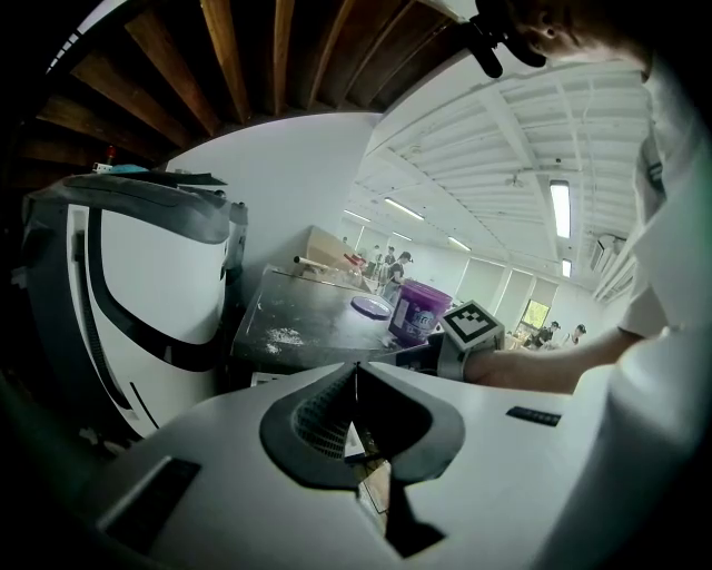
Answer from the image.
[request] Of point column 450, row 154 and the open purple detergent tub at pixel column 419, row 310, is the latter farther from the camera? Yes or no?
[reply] No.
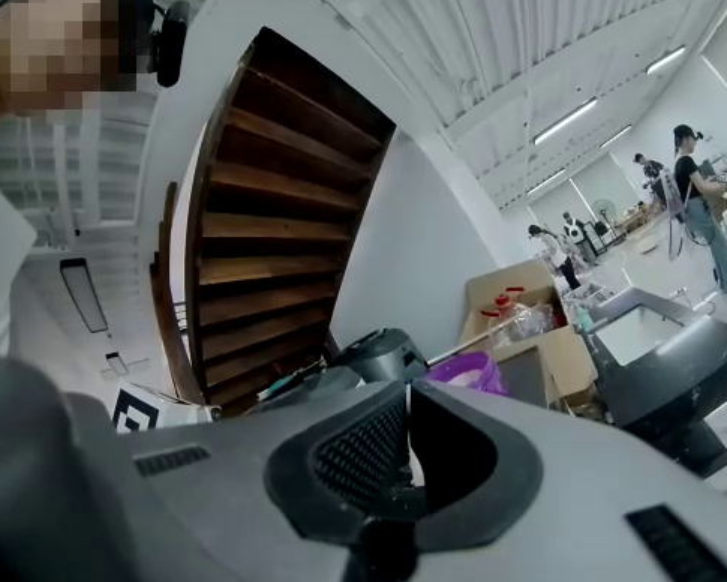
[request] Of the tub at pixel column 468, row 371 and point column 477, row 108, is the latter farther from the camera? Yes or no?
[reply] Yes.
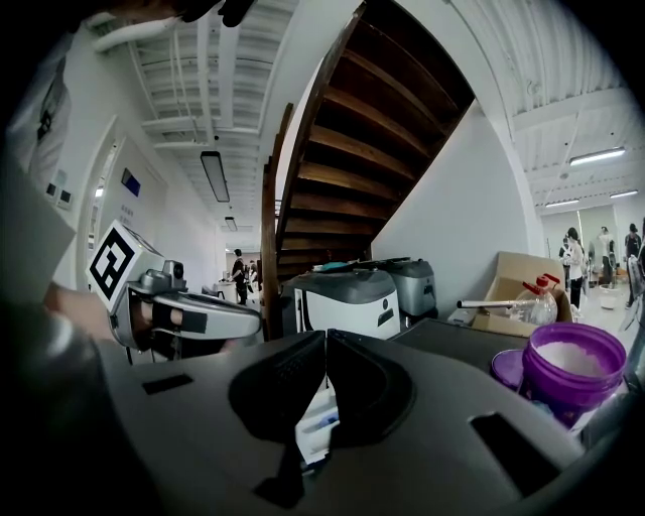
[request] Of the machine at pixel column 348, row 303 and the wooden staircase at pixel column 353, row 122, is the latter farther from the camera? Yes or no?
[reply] Yes.
